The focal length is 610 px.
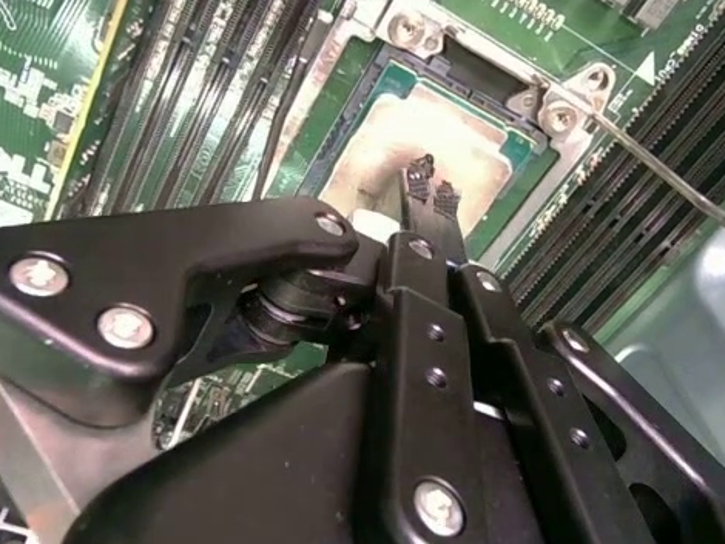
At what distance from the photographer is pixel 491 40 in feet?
0.484

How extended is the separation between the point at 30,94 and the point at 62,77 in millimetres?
10

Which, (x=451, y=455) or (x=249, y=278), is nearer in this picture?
(x=451, y=455)

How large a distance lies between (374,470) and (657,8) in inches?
4.99

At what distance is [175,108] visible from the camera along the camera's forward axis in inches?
6.04

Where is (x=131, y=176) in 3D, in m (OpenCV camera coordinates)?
(-0.062, -0.026, 0.163)

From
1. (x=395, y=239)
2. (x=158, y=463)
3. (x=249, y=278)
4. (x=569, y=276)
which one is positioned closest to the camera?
(x=158, y=463)

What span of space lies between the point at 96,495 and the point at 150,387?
0.041 feet

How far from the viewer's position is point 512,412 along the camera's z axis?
0.096m

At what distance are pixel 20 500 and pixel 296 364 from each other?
0.465 ft

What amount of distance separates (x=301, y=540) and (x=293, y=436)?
0.53 inches

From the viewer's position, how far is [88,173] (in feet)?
0.515

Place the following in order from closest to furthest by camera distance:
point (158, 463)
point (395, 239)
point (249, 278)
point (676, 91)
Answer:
point (158, 463) < point (249, 278) < point (395, 239) < point (676, 91)

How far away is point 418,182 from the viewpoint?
0.508ft

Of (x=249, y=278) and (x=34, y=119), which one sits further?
(x=34, y=119)

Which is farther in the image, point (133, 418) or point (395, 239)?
point (395, 239)

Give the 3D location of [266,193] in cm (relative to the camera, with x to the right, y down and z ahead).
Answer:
(-2.7, -2.2, 16.8)

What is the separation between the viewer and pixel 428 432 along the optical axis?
0.074m

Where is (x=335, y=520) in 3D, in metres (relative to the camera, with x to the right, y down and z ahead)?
(-0.003, 0.026, 0.067)

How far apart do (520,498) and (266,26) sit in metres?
0.116

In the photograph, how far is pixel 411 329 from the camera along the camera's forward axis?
9.3 centimetres

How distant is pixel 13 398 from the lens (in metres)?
0.069

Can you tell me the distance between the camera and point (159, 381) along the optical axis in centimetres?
7.2
